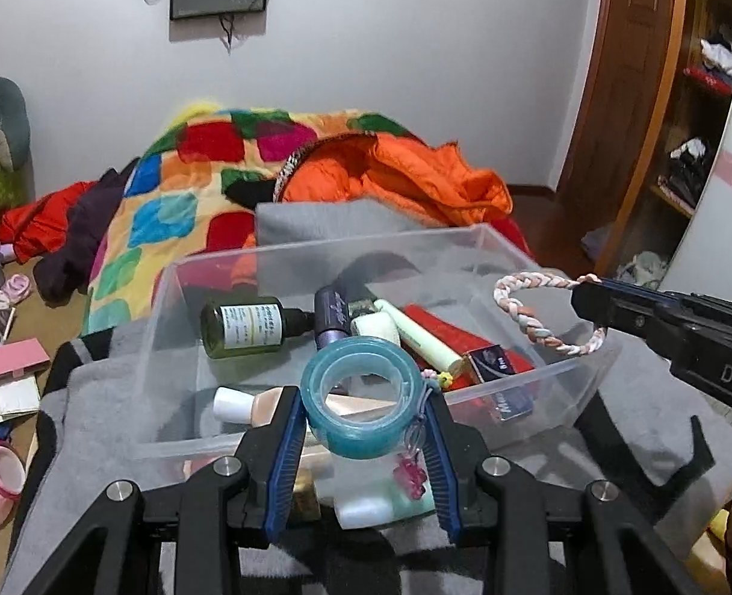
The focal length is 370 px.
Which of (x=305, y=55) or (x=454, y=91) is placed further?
(x=454, y=91)

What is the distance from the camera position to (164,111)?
1323 mm

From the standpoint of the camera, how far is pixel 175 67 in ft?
3.979

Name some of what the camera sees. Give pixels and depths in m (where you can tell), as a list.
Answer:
- green bottle (241, 329): 0.231 m
- purple bottle (333, 317): 0.260 m
- small pink charm (410, 473): 0.168 m
- grey blanket (80, 450): 0.176 m
- braided headband (529, 315)
- peach tube (252, 405): 0.207 m

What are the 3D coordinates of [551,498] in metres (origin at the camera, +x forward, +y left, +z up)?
(0.066, -0.042, -0.045)

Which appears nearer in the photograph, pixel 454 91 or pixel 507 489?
pixel 507 489

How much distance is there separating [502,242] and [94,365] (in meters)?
0.342

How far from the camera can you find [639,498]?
16.7 cm

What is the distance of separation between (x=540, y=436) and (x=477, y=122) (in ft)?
6.753

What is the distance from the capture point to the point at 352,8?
128.7 cm

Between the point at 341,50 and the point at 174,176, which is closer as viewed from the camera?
the point at 174,176

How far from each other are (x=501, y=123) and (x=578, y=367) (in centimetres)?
216.2

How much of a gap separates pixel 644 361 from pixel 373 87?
1.713 meters

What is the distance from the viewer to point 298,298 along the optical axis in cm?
28.5

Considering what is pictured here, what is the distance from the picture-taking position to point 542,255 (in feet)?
5.646

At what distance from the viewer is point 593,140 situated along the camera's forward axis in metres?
1.819

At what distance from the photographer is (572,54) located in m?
1.676

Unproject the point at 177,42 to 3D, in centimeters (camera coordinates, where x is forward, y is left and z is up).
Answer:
(114.2, 79.3, 108.4)
